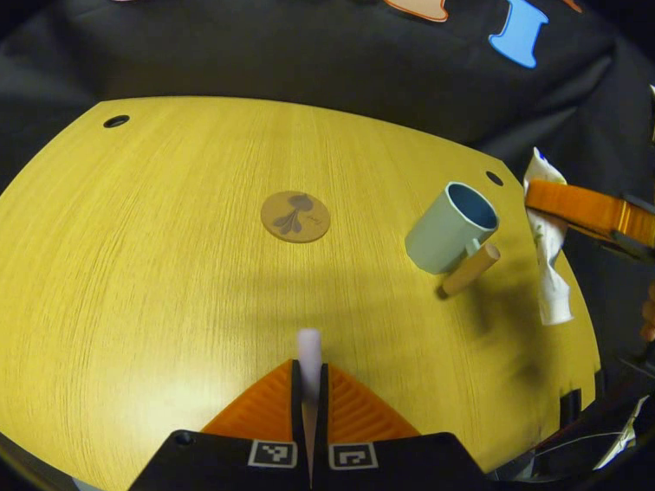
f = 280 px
The distance from the camera to the white toothbrush at 308,346 is 137 mm.
The round coaster at 295,216 has a depth from the camera of 280 mm.
From the white toothbrush at 308,346 to the round coaster at 295,216 it is 175 mm.
The 3D distance between the pale blue cup at 451,229 and the wooden table at 124,286 comes to 291 mm.
The depth of the wooden handle at 470,269 is 213 mm.
The z-distance from the camera to the pale blue cup at 451,229 is 227 mm.
